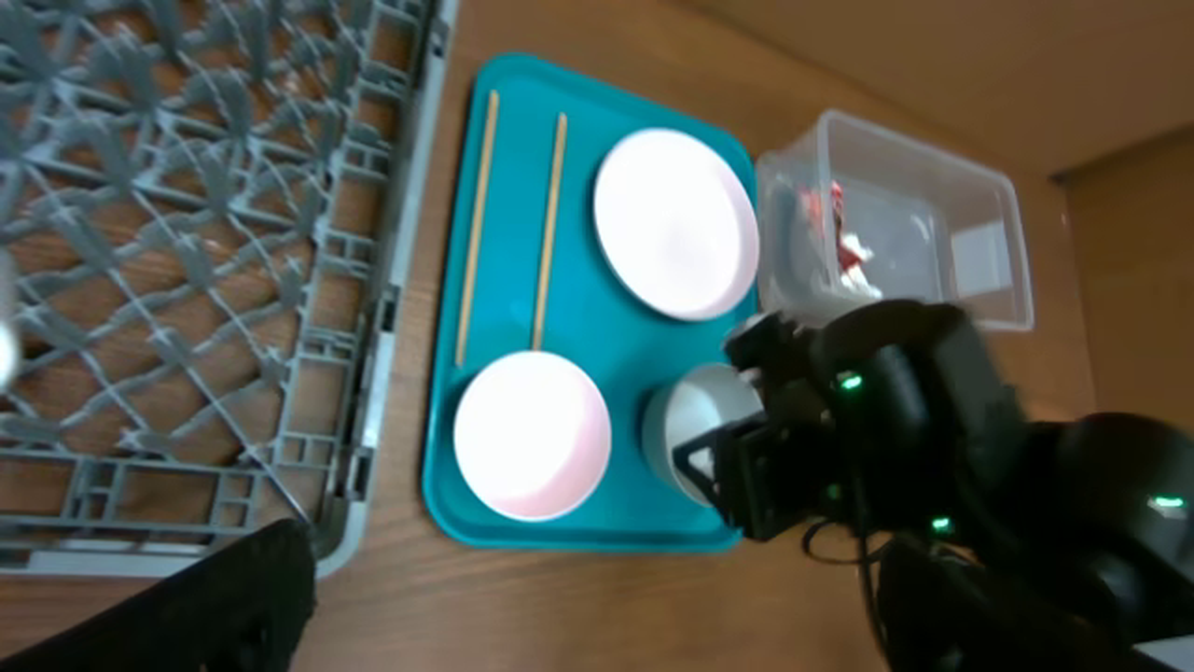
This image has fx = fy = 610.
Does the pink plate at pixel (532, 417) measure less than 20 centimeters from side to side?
yep

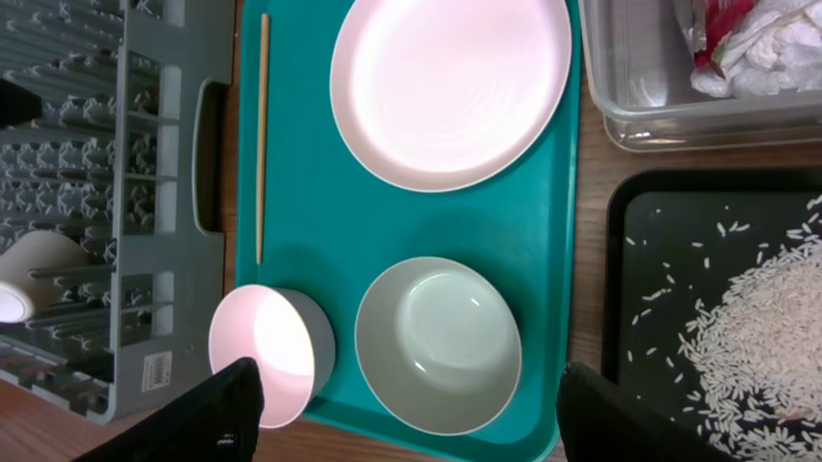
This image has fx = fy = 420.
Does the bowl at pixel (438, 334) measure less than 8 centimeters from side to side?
nope

